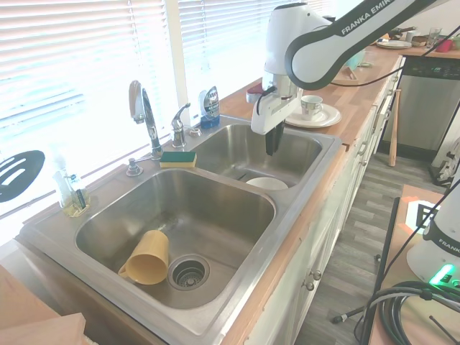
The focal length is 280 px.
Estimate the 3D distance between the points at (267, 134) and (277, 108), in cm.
7.8
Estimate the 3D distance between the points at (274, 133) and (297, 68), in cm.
22.3
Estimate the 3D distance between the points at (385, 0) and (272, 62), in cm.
24.0
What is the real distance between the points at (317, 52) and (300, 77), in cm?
5.1
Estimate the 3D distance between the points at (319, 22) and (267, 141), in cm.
29.3
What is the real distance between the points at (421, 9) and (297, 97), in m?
0.336
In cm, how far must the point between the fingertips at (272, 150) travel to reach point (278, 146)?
1.9
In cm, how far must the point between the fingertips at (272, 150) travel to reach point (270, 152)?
2.3
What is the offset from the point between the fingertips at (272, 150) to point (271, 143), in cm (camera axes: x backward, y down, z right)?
4.2, -1.5, -1.0
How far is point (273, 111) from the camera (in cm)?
65.4
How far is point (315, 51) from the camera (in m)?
0.482
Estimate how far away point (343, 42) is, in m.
0.467
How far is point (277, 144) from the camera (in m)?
0.773
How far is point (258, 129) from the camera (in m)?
0.645
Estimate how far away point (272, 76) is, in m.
0.626
